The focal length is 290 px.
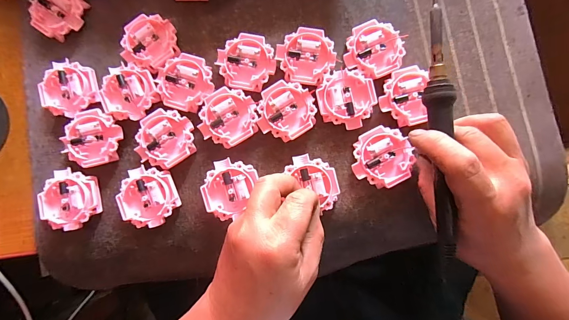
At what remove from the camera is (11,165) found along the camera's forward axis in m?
0.301

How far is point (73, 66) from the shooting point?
284mm

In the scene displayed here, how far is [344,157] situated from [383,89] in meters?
0.073

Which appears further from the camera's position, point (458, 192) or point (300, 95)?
point (300, 95)

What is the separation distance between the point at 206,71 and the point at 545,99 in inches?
12.53

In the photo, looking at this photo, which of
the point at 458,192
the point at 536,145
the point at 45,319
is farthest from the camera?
the point at 45,319

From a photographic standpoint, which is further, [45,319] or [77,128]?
[45,319]

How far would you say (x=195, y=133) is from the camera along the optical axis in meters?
0.281

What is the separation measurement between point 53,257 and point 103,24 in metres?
0.238

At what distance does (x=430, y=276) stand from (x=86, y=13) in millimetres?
566

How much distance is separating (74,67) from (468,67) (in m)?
0.378

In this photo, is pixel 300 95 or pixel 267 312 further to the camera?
pixel 300 95

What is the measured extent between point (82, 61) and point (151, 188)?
15.2cm

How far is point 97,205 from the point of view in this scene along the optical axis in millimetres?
277

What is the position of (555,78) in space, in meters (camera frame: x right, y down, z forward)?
(0.682, -0.205, 0.743)

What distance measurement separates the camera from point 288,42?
0.275 metres

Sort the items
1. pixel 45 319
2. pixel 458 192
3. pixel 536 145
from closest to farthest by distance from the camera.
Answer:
1. pixel 458 192
2. pixel 536 145
3. pixel 45 319

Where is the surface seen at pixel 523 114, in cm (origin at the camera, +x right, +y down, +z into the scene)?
(22.3, -4.2, 27.4)

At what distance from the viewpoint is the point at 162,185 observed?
0.875 ft

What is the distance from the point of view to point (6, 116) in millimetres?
308

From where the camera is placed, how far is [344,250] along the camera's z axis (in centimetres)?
28.7

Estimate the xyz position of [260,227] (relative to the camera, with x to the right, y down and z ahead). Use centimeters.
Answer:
(-1.7, 4.7, 20.6)

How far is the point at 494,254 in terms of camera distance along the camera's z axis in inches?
8.40
